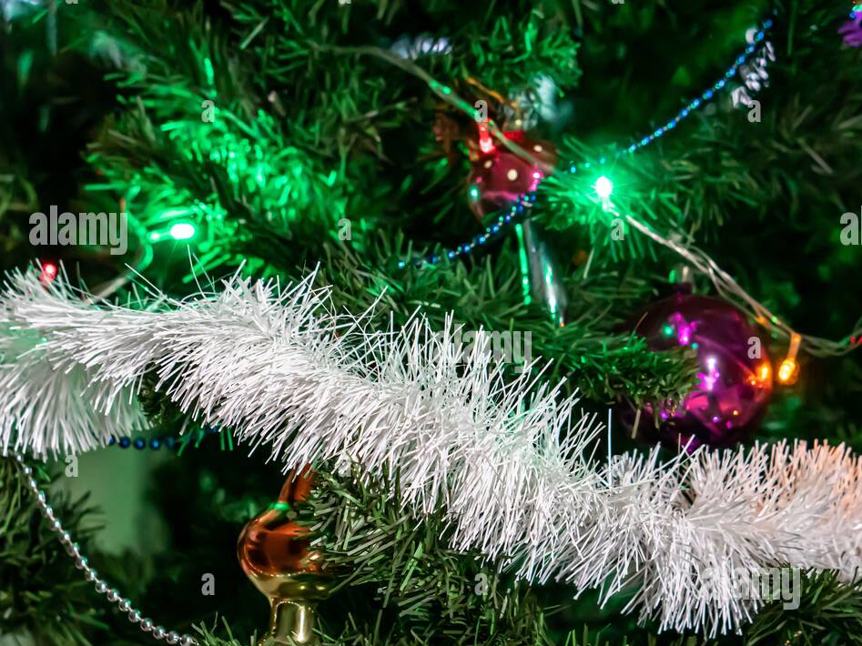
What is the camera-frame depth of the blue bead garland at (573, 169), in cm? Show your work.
Edges: (402, 267), (775, 20)
Physical size across the view ~ 30.5 cm
Apparent size = sqrt((775 - 402)**2 + (267 - 20)**2) = 447 px
Focal length ~ 910 px
Distance from the camera = focal length * physical size / apparent size = 910 * 30.5 / 447 = 62.1 cm
